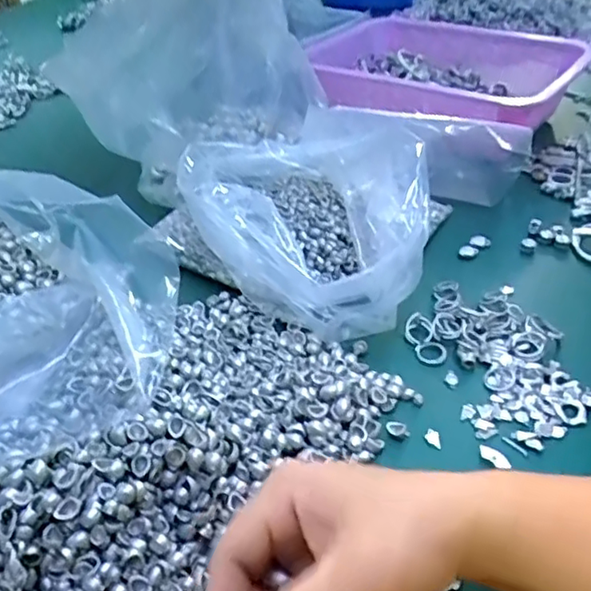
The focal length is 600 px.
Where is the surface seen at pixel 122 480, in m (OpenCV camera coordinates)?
(-0.091, 0.097, 0.317)

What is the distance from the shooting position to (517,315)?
432 millimetres

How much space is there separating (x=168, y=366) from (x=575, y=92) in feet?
1.857

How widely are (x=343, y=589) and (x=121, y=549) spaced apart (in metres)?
0.134

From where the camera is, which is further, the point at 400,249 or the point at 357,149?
the point at 357,149

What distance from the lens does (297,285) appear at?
0.426m

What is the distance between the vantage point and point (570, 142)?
2.037 ft

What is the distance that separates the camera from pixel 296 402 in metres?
0.377

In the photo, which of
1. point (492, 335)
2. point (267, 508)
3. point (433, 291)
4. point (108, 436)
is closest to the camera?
point (267, 508)

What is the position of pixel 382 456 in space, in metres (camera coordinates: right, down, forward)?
(0.052, 0.097, 0.362)

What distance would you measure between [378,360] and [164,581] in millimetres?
203

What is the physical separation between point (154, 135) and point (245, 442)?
33.4cm

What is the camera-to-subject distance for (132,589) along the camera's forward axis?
0.960 feet

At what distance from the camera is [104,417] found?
351mm

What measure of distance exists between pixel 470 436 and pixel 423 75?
48.5 centimetres

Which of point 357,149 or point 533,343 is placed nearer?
point 533,343

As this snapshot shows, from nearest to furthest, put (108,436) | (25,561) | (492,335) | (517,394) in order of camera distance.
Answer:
(25,561)
(108,436)
(517,394)
(492,335)

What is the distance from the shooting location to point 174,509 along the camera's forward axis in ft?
1.052

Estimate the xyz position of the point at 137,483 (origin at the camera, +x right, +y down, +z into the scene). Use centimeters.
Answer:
(-8.3, 9.8, 31.5)

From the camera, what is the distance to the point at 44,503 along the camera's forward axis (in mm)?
296

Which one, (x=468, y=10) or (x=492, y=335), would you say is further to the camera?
(x=468, y=10)

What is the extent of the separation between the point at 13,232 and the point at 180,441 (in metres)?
0.223

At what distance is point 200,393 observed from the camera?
37.7cm
